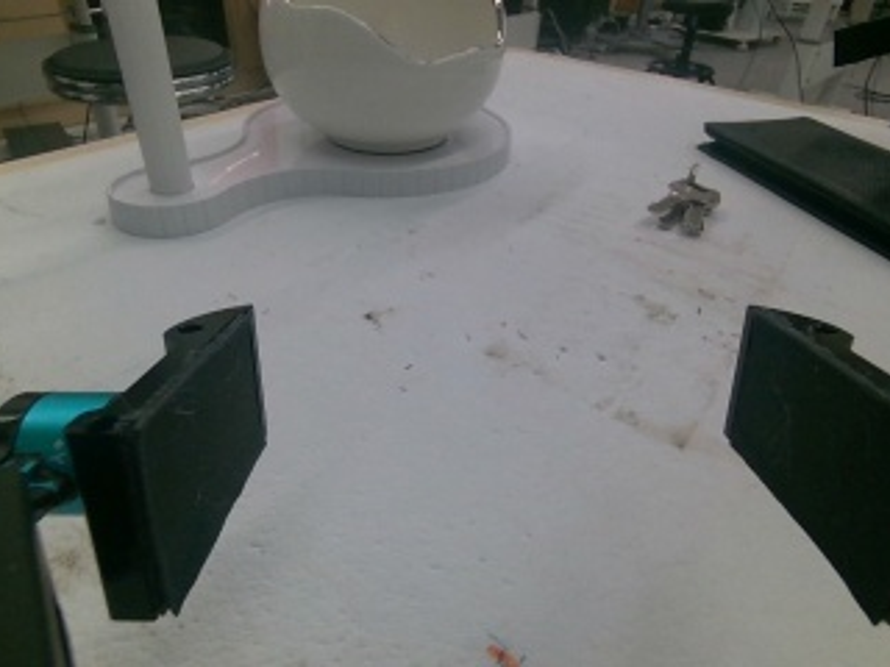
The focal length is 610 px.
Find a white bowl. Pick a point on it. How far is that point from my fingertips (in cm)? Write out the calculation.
Where the fingertips would meet: at (494, 373), depth ≈ 11.4 cm
White bowl: at (382, 65), depth ≈ 29.3 cm
Forward = object depth − fingertip depth = 29.3 − 11.4 = 17.9 cm
Right of the fingertips ≈ -3.9 cm
Down from the fingertips ≈ -13.8 cm
Total distance = √(forward² + right² + down²) = √(17.9² + (-3.9)² + (-13.8)²) = 22.9 cm
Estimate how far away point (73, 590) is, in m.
0.132
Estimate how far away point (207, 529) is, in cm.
8.4
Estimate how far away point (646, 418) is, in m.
0.198
